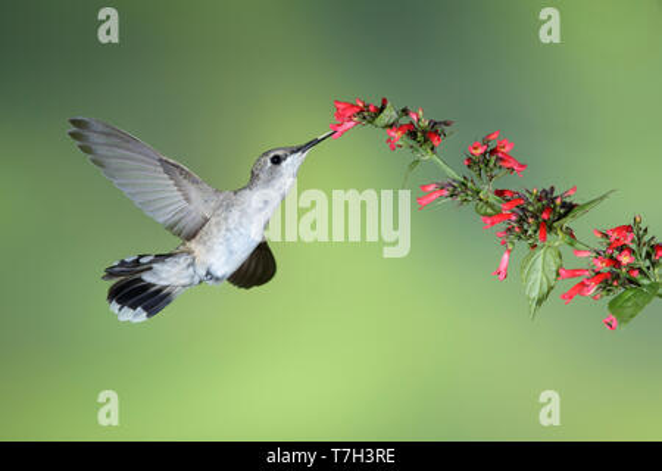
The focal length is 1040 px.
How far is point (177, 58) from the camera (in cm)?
52.3
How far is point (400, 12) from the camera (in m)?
0.537
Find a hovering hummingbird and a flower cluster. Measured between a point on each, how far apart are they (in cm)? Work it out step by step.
Hovering hummingbird: at (187, 218), depth ~ 36.1 cm
Flower cluster: at (390, 124), depth ~ 26.7 cm
Difference in the image plane ~ 6.9 cm
Depth difference = 36.1 - 26.7 = 9.4 cm
Straight-line distance = sqrt(difference in the image plane**2 + depth difference**2) = sqrt(6.9**2 + 9.4**2) = 11.7 cm
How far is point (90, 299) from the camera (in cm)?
50.6
